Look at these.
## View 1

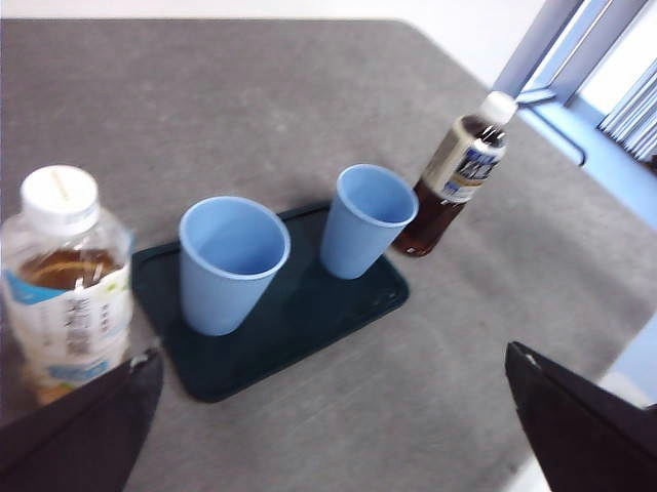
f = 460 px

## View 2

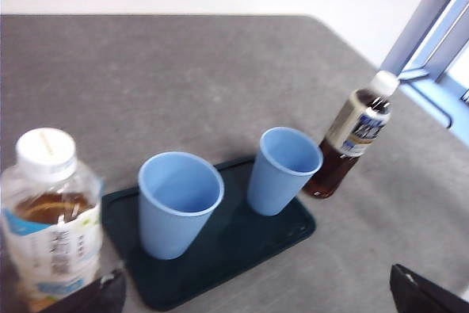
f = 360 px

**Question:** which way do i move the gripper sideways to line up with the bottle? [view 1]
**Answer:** right

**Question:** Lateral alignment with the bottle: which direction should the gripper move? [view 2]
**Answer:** right

